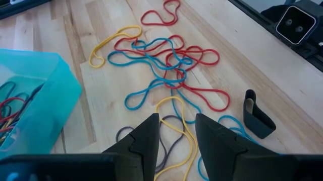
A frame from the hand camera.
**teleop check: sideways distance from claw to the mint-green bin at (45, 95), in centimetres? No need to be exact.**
Left: 15 cm

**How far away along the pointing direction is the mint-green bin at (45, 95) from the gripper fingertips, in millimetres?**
Roughly 87 mm

